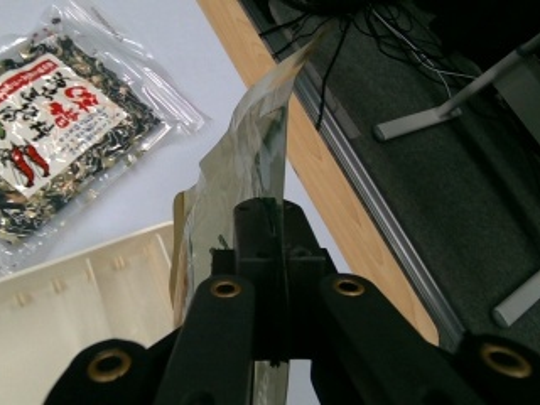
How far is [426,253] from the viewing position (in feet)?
4.466

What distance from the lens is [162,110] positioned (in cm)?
36.1

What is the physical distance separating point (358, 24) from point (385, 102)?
1.415ft

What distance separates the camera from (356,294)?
7.2 centimetres

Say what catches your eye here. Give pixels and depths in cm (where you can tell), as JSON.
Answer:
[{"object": "packet", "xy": [248, 161]}, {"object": "tray", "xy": [29, 321], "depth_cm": 25.6}]

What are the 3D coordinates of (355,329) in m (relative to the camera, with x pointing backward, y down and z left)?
(-0.062, 0.021, -0.014)

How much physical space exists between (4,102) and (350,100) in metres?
1.372

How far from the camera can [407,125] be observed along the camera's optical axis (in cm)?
153.7

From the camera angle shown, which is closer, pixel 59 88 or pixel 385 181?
pixel 59 88

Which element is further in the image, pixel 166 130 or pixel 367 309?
pixel 166 130

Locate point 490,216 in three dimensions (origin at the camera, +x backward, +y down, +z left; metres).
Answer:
(-1.568, 0.058, -0.883)

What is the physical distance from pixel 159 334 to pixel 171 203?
0.118 meters

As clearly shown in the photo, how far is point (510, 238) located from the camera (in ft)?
5.134

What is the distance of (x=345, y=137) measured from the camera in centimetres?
141.6

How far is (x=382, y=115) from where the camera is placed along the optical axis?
1550 millimetres

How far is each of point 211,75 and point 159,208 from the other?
7.00 inches

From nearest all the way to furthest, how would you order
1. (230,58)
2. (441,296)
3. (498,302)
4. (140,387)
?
1. (140,387)
2. (230,58)
3. (441,296)
4. (498,302)

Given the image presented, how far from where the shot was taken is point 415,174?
4.901 ft
